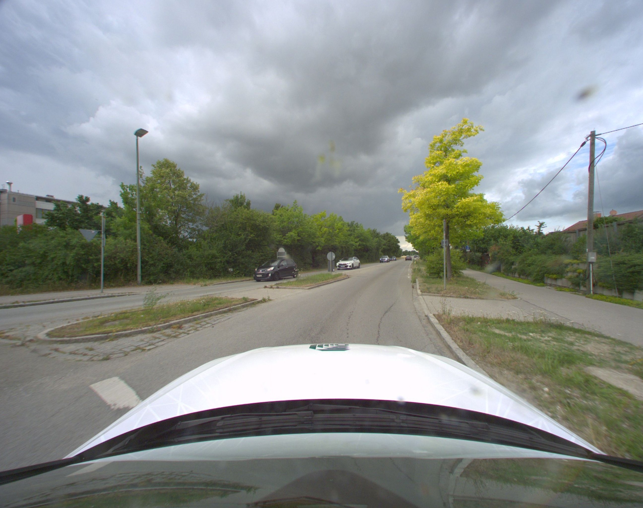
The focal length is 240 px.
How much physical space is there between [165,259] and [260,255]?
293 inches

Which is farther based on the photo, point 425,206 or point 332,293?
point 425,206

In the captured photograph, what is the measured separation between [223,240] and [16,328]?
12072mm

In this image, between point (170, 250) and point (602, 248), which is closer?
point (602, 248)

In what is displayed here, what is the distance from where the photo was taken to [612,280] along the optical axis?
8.73m

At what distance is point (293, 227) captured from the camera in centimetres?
2727

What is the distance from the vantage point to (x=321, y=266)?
3278 centimetres

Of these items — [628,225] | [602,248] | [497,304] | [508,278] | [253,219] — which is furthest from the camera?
[253,219]

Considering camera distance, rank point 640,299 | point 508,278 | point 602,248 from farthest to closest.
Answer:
point 508,278
point 602,248
point 640,299

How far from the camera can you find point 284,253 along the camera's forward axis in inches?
936

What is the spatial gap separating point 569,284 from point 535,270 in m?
3.17

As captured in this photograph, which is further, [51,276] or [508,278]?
[508,278]

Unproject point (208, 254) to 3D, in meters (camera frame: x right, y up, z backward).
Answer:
(-7.95, -0.15, -16.24)

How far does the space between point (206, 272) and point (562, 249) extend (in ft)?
73.4

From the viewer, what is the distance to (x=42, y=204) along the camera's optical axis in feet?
159

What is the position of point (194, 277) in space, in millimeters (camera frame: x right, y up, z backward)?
(-8632, -1605, -15747)

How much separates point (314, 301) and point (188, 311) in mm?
3357

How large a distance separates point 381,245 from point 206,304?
6107cm

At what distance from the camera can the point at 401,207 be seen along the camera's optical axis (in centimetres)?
1306

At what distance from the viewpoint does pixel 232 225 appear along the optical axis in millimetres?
19753

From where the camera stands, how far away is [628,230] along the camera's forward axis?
10197 mm

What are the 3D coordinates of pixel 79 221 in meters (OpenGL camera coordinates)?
(-15.04, 1.88, -14.69)

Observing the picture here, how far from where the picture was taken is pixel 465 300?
7.56m
